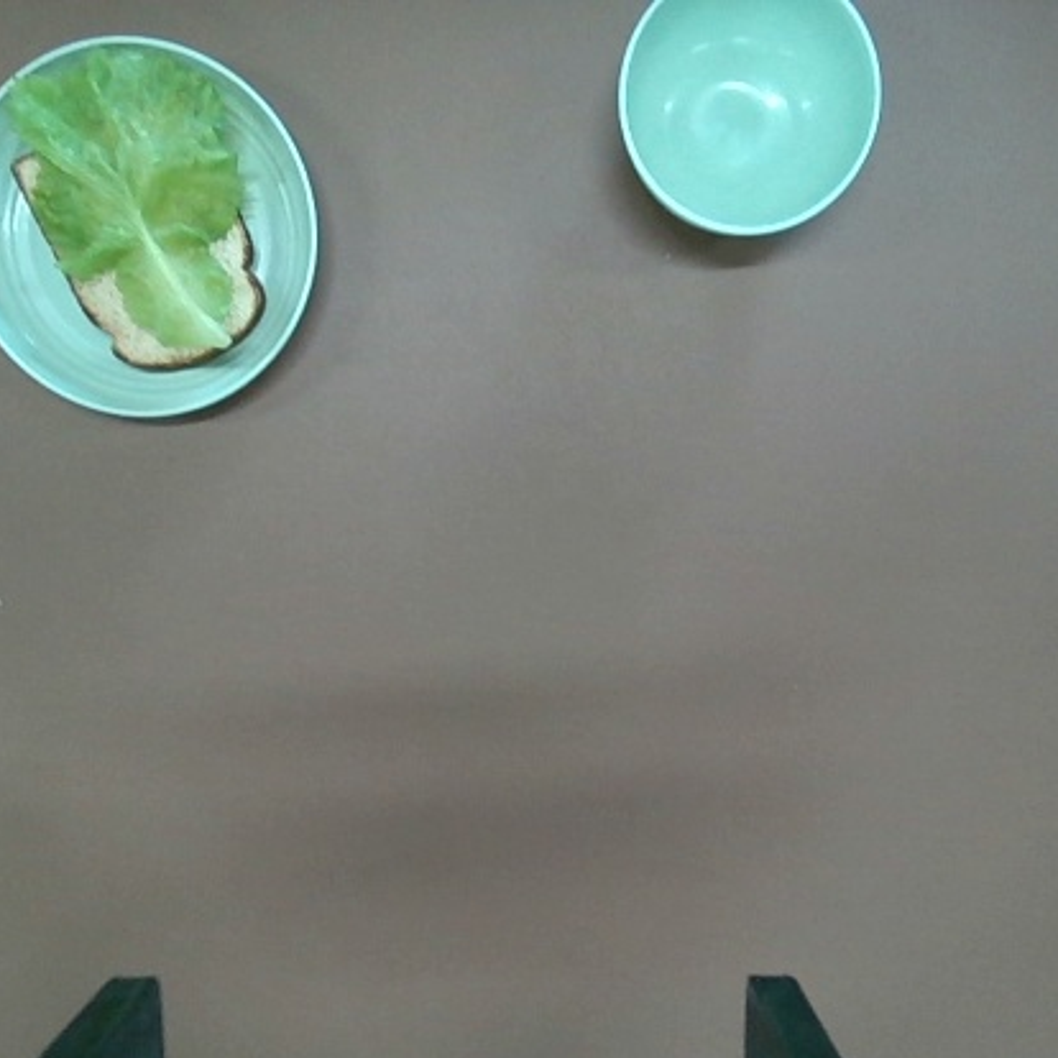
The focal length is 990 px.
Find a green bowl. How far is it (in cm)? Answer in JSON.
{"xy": [747, 95], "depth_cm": 54.1}
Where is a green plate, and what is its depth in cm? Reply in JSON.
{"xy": [19, 292], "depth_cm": 55.4}
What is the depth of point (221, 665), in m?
0.601
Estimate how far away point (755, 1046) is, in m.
0.143
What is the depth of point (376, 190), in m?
0.557
